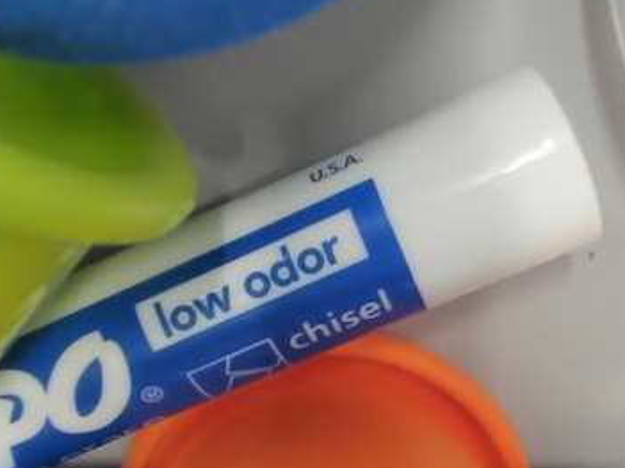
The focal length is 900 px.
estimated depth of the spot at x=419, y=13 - 9 centimetres
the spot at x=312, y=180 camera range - 8 centimetres
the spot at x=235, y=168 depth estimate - 10 centimetres
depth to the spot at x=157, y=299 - 8 centimetres
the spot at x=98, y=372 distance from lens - 9 centimetres
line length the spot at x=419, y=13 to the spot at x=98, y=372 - 5 centimetres
